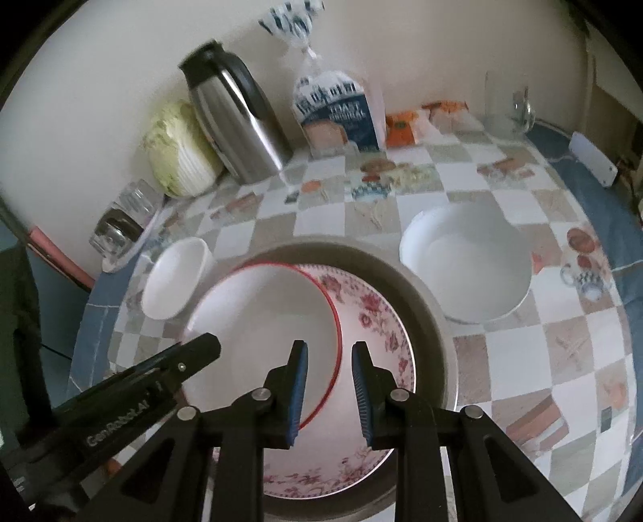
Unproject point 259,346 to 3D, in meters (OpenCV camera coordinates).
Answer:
(-0.047, 0.044, 0.165)

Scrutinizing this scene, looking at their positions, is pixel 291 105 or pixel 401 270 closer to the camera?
pixel 401 270

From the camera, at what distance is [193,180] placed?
1.330ft

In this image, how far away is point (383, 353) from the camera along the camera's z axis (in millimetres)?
171

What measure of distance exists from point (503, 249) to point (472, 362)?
10.2cm

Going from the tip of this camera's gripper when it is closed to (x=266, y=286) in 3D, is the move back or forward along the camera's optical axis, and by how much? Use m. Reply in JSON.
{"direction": "forward", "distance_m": 0.036}

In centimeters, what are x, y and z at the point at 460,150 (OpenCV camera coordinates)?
(21.5, -21.2, 30.9)

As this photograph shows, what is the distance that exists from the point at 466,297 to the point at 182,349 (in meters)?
0.21

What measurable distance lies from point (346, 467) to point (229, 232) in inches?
13.57

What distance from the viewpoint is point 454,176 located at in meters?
0.28

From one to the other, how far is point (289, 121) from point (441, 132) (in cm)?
29.8

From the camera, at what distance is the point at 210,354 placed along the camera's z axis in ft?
0.46

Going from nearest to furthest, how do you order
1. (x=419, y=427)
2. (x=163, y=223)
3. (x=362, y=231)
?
(x=419, y=427) → (x=362, y=231) → (x=163, y=223)

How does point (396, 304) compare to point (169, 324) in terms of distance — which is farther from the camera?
point (169, 324)

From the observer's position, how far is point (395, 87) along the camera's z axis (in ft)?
1.12

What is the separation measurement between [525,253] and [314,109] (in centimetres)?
33.2

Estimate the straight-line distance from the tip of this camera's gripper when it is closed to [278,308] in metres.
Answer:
0.05

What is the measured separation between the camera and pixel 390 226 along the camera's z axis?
0.900 feet

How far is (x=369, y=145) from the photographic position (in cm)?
35.0

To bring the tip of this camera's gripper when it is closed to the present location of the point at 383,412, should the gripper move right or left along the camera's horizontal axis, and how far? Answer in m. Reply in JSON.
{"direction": "right", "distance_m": 0.018}

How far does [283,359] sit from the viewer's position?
16.0cm

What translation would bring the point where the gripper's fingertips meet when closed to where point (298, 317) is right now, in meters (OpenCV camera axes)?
(-0.019, -0.014, 0.032)

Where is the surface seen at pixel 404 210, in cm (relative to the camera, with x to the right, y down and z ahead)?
(9.6, -8.8, 28.0)

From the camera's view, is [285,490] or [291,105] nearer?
[285,490]

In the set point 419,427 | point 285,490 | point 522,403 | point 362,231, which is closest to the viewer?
point 419,427

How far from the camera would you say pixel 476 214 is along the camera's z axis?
191mm

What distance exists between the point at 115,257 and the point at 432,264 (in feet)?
2.23
